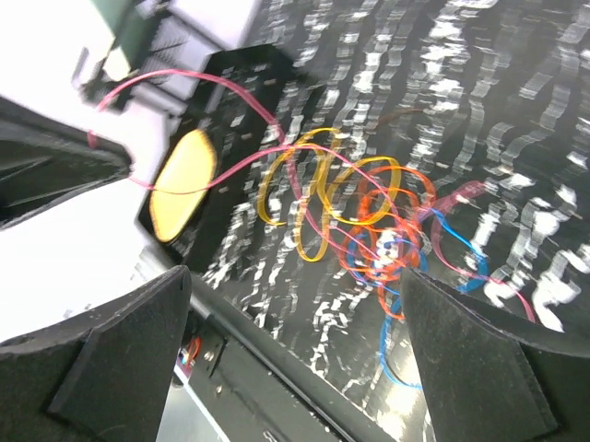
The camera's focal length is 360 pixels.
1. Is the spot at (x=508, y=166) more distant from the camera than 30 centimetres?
yes
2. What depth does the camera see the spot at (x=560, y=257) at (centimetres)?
31.1 centimetres
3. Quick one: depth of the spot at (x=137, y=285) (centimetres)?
82.3 centimetres
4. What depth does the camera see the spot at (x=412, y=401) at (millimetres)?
363 millimetres
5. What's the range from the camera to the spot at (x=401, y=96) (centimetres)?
46.9 centimetres
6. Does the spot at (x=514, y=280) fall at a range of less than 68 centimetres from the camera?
yes
